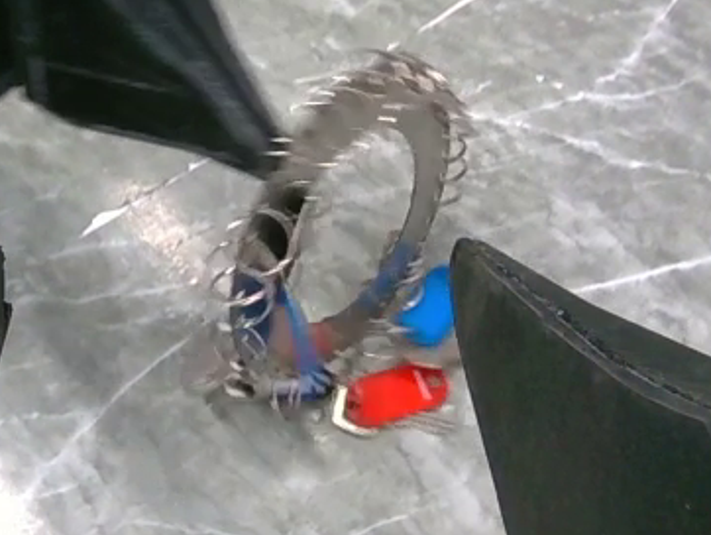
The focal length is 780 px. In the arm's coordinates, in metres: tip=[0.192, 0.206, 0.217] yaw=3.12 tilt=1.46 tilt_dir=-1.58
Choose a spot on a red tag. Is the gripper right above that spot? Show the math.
Red tag: at (409, 390)
Spot straight below the gripper: (281, 484)
Offset right in the picture ~ 0.057 m
Offset up in the picture ~ 0.037 m
Picture right, in the arm's axes = (cos(yaw), sin(yaw)) = (cos(3.12), sin(3.12)) = (-1.000, 0.022)
Picture up, in the arm's axes = (-sin(yaw), cos(yaw)) = (-0.022, -1.000)
Move = offset right * picture right + offset up * picture up = 0.057 * (-1.000, 0.022) + 0.037 * (-0.022, -1.000) = (-0.058, -0.036) m
Goal = tip + move = (0.192, 0.206) + (-0.058, -0.036) = (0.134, 0.170) m
Length of the move = sqrt((-0.058)**2 + (-0.036)**2) = 0.068 m
Lined up (within 0.02 m)? 0.068 >= 0.02, so no
